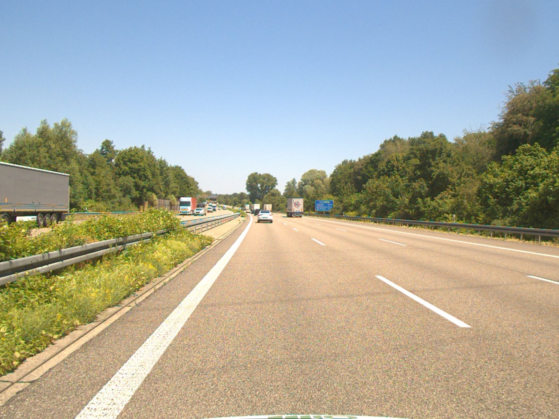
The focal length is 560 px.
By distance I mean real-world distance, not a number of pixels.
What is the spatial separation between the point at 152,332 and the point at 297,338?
180 cm

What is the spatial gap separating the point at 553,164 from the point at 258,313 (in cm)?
2931

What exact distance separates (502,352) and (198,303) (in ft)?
15.8

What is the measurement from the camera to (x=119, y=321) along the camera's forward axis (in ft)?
25.0

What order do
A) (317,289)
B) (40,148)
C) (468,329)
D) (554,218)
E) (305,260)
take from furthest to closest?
(40,148) > (554,218) > (305,260) > (317,289) > (468,329)

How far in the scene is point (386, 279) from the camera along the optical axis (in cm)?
1250

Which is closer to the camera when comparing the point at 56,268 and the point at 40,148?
the point at 56,268

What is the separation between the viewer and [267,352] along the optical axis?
6.09 metres

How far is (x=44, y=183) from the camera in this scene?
40238 millimetres

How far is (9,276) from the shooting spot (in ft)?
24.8

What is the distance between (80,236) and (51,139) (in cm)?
6298

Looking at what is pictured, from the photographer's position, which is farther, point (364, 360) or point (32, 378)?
point (364, 360)

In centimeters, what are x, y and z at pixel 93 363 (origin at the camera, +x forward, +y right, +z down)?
(558, -184, 145)

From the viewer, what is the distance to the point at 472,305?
29.7ft

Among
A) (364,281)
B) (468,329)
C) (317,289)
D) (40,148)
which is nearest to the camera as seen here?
(468,329)

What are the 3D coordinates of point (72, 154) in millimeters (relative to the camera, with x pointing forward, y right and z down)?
(71142, -26043, -6632)

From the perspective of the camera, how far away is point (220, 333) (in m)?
7.02

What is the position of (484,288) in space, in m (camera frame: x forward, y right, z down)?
(11.15, 4.06, 1.49)

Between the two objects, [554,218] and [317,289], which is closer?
[317,289]

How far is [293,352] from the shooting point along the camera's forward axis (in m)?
6.16

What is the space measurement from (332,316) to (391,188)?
67908mm

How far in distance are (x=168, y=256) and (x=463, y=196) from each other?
43551mm

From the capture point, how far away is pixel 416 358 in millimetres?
5903
